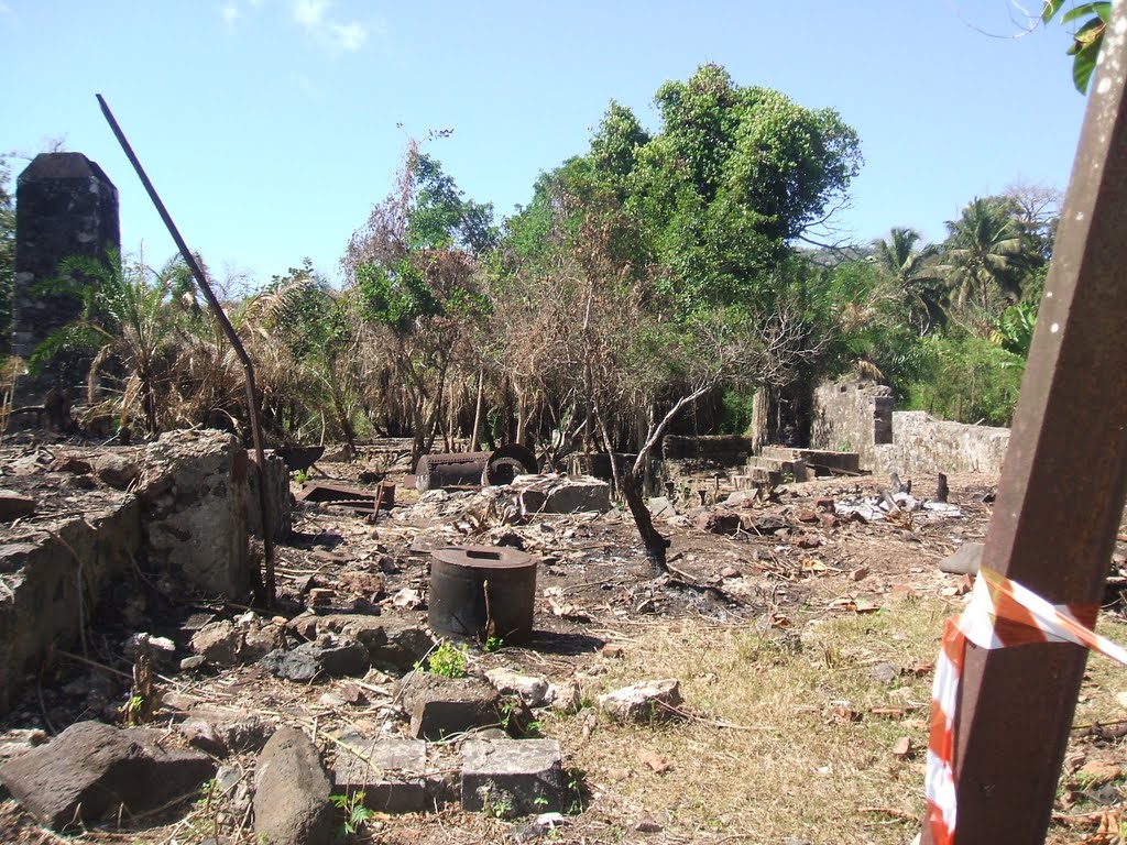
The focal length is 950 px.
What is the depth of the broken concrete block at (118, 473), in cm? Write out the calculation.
Edges: (93, 471), (138, 471)
Actual span ≈ 30.0 cm
Span in pixels = 138 − 93 = 45 px
Depth = focal length × actual span ÷ span in pixels = 950 × 30.0 ÷ 45 = 633.3 cm
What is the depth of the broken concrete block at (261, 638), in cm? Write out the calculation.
Edges: (241, 649), (287, 622)
Actual span ≈ 31.1 cm
Span in pixels = √((287 − 241)² + (649 − 622)²) = 53 px
Depth = focal length × actual span ÷ span in pixels = 950 × 31.1 ÷ 53 = 557.5 cm
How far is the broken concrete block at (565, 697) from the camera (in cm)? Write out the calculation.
Edges: (545, 697), (581, 697)
Actual span ≈ 19.4 cm
Span in pixels = 581 − 545 = 36 px
Depth = focal length × actual span ÷ span in pixels = 950 × 19.4 ÷ 36 = 511.9 cm
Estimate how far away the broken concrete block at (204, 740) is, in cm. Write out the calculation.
Edges: (180, 727), (228, 752)
Actual span ≈ 23.0 cm
Span in pixels = √((228 − 180)² + (752 − 727)²) = 54 px
Depth = focal length × actual span ÷ span in pixels = 950 × 23.0 ÷ 54 = 404.6 cm
